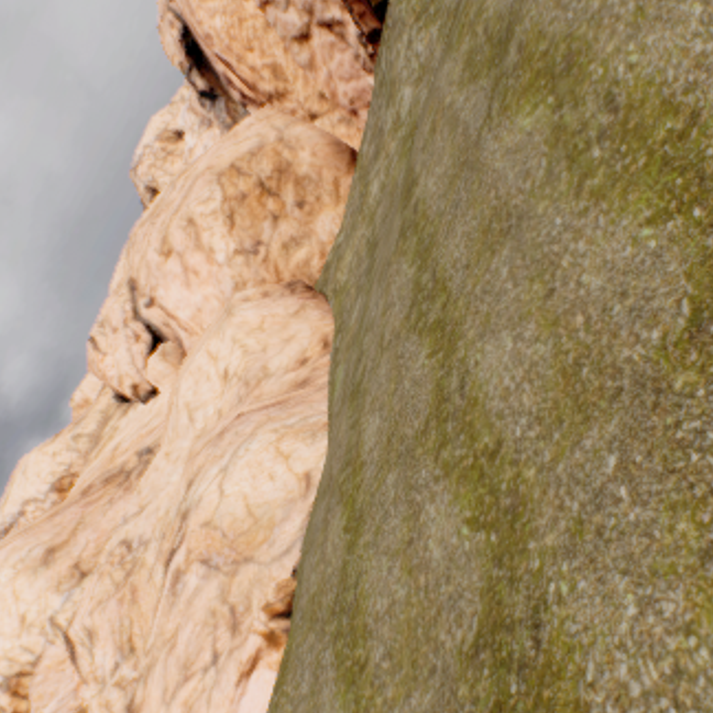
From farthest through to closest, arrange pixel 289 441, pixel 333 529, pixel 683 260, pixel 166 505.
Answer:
pixel 166 505, pixel 289 441, pixel 333 529, pixel 683 260

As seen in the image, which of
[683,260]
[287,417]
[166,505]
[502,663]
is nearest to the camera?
[683,260]

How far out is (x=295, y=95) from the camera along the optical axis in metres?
67.9

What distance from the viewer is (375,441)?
33.9 ft

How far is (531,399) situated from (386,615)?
3.09 m

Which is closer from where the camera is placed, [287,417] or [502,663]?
[502,663]

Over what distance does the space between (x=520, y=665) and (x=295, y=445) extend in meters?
12.3

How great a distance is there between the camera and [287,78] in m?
67.2

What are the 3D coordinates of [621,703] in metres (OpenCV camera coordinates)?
(1.48, 1.93, 3.84)

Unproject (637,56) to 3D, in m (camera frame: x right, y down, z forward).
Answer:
(2.42, -2.58, 6.00)

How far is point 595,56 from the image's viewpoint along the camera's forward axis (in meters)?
6.68

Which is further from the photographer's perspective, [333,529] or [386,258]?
[386,258]

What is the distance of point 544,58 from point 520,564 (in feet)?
18.0

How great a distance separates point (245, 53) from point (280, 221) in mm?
41913

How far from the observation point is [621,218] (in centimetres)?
556

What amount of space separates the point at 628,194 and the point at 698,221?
3.09 feet

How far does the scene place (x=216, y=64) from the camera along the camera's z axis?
246 ft

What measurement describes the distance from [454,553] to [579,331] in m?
2.43

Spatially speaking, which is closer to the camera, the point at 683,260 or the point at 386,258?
the point at 683,260

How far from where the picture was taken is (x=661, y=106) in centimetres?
548

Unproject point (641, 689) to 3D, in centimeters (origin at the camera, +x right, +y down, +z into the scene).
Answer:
(155, 181, 375)

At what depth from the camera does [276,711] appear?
10.6 m

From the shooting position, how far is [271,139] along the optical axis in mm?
35773
